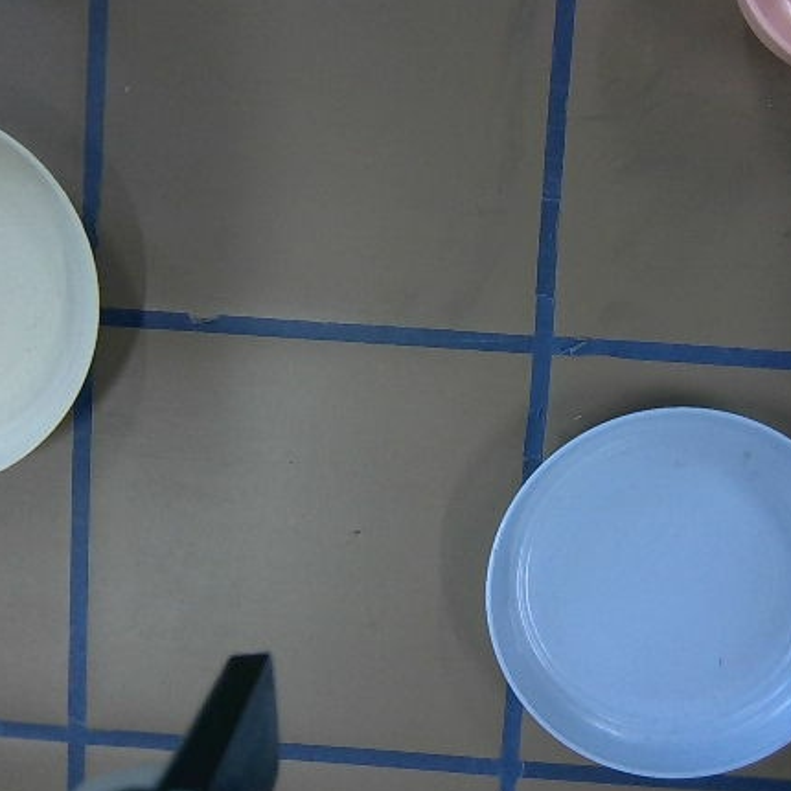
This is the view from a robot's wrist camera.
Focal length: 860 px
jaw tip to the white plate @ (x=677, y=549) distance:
0.328m
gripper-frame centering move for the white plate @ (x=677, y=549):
right: 0.102m and down: 0.079m
